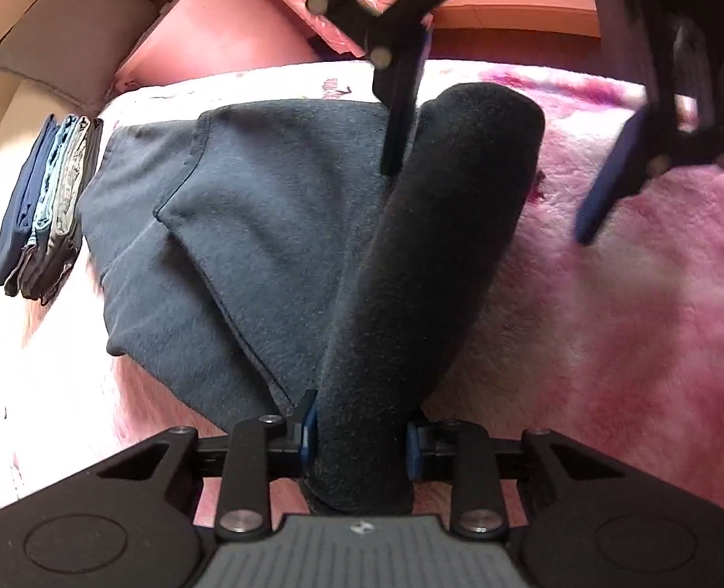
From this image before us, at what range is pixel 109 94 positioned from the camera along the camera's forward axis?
830 mm

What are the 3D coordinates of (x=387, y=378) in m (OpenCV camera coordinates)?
(0.007, 0.023, 0.112)

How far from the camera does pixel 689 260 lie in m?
0.12

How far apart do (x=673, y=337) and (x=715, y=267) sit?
34 millimetres

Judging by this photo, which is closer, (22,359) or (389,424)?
(389,424)

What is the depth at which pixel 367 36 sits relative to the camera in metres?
0.13

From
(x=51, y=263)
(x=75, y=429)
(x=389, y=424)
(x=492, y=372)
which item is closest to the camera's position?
(x=389, y=424)

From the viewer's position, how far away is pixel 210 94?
409 mm

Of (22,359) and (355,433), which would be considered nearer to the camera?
(355,433)

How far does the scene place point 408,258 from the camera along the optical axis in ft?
0.34

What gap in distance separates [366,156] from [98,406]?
0.42 m

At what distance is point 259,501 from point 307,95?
0.29 m

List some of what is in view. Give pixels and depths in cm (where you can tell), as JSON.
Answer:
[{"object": "roll", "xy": [425, 262], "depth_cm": 10.5}, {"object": "dark grey garment", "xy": [239, 229]}, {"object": "pink blanket", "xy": [644, 311], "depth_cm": 12.3}]

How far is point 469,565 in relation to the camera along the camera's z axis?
1.91 inches

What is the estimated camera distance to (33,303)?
74.3cm

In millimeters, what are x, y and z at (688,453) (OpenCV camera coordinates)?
(112, 53, 98)

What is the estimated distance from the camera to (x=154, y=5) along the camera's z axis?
0.83 metres

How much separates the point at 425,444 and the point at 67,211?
76.1cm
